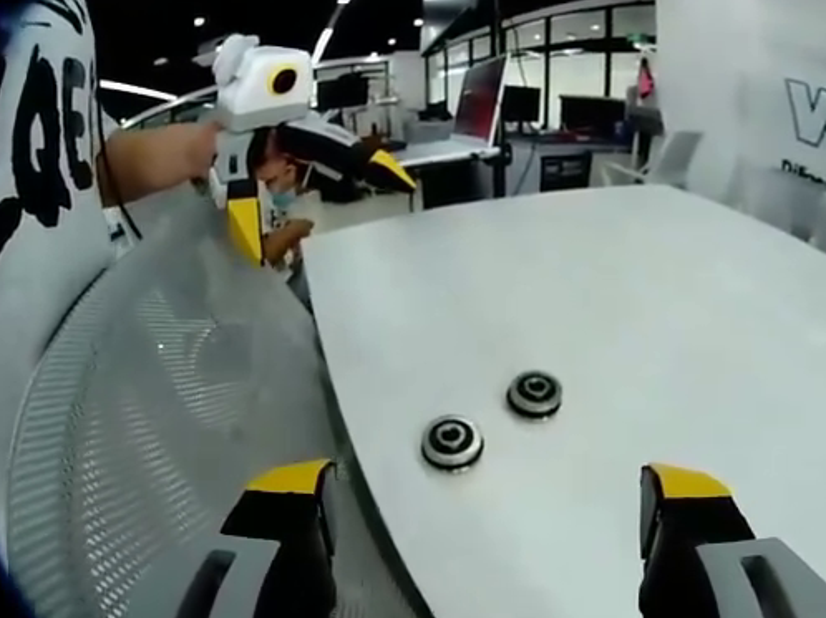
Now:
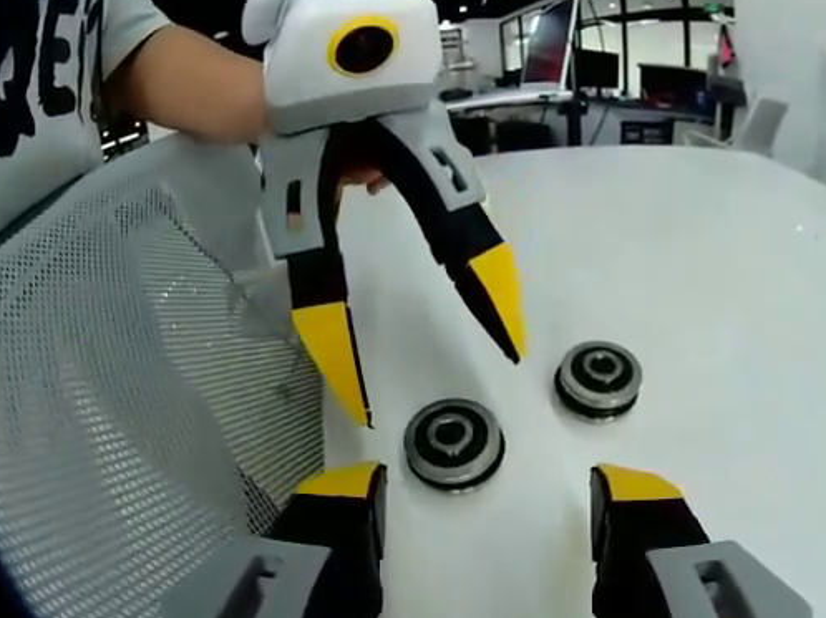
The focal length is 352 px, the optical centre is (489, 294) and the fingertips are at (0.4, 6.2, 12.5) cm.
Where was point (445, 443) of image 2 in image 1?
[448, 440]
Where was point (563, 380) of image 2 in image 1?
[512, 396]
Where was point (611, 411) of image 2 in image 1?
[545, 413]
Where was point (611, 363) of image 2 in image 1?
[542, 385]
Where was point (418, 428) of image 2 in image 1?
[431, 431]
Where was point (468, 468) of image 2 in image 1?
[463, 454]
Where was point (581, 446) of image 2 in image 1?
[528, 436]
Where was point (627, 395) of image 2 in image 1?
[554, 402]
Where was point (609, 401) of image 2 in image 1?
[543, 407]
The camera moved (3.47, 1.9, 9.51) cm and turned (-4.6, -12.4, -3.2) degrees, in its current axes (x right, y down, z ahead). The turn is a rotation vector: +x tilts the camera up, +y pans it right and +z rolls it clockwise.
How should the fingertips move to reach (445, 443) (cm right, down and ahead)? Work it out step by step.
In image 1: (448, 440)
Lens distortion: small
Corrected for the turn = (448, 440) rotated by (4.6, 12.4, 3.2) degrees = (517, 407)
Disparity in x = 517 − 445 = 72 px
Pixels from centre = 517 − 489 = 28 px
Depth = (focal length × move right − pixels from centre × move ahead) / disparity = (352 × 3.47 − 28 × 9.51) / 72 = (1221.44 − 266.28) / 72 = 955.16 / 72 = 13.3 cm
Right of the camera ≈ -1.8 cm
Down from the camera ≈ 6.0 cm
From the fingertips = (right, down, depth) − fingertips = (-1.8, 6.0, 13.3) − (0.4, 6.2, 12.5) = (-2.2, -0.2, 0.8) cm
Between the fingers? maybe
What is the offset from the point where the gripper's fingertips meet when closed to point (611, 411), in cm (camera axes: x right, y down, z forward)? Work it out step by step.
In image 1: (545, 413)
Lens distortion: small
Corrected for the turn = (545, 413) rotated by (4.6, 12.4, 3.2) degrees = (618, 393)
Disparity in y = 393 − 411 = -18 px
Pixels from centre = 393 − 294 = 99 px
Depth = (focal length × move down − pixels from centre × move ahead) / disparity = (352 × 1.9 − 99 × 9.51) / (-18) = (668.8 − 941.49) / (-18) = -272.69 / (-18) = 15.1 cm
Right of the camera ≈ 5.7 cm
Down from the camera ≈ 5.5 cm
From the fingertips = (right, down, depth) − fingertips = (5.7, 5.5, 15.1) − (0.4, 6.2, 12.5) = (5.3, -0.7, 2.6) cm
Between the fingers? no
